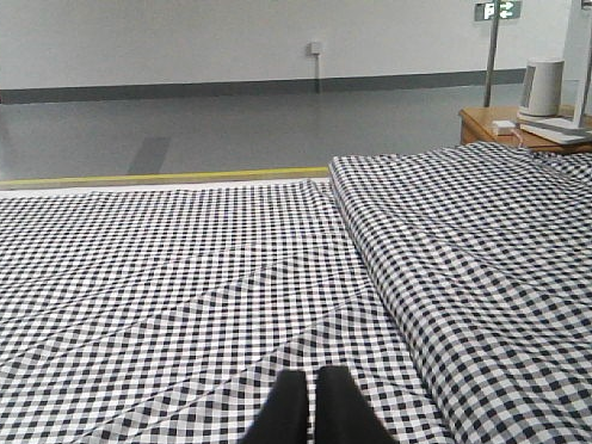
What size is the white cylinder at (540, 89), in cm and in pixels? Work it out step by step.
Real size ~ 17.6 cm
Opposite edges: (538, 115), (544, 58)
Size in the image = sqrt((544 - 538)**2 + (115 - 58)**2) = 57 px
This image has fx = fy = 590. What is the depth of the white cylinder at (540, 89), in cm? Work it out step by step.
Distance = focal length * real size / size in the image = 590 * 17.6 / 57 = 182.2 cm
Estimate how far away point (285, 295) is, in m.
1.014
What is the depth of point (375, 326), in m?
0.918
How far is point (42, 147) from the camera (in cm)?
368.6
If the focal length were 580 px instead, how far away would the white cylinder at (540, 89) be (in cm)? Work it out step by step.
Distance = focal length * real size / size in the image = 580 * 17.6 / 57 = 179.1 cm
